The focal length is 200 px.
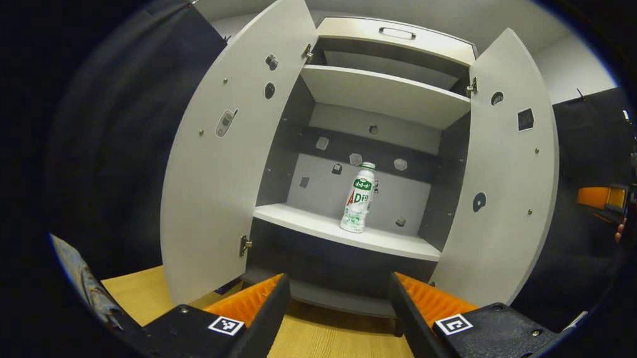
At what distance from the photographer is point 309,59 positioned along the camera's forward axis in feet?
1.601

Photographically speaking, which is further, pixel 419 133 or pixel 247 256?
pixel 419 133

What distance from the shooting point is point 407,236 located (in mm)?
606

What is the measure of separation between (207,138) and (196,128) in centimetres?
3.2

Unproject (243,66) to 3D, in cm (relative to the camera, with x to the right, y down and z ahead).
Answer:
(-13.4, -21.8, 27.5)

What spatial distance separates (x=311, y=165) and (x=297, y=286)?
47.0cm

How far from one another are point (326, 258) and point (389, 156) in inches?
18.54

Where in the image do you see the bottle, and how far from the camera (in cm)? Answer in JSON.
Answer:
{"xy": [358, 205], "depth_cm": 50.1}

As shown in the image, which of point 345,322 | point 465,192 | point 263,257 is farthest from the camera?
point 263,257

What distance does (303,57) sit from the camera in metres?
0.456

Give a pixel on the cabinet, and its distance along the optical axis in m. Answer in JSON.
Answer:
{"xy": [380, 82], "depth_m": 0.470}

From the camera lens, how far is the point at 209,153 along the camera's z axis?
0.928 feet

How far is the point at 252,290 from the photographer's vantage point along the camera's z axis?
112mm

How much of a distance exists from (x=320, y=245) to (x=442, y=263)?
0.418 m

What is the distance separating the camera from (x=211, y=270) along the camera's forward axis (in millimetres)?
325

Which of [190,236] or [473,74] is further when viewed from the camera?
[473,74]

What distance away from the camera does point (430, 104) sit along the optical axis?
48.5 centimetres

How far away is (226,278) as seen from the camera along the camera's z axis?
14.89 inches

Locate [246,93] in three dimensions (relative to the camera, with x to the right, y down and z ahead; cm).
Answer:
(-13.4, -17.5, 31.8)
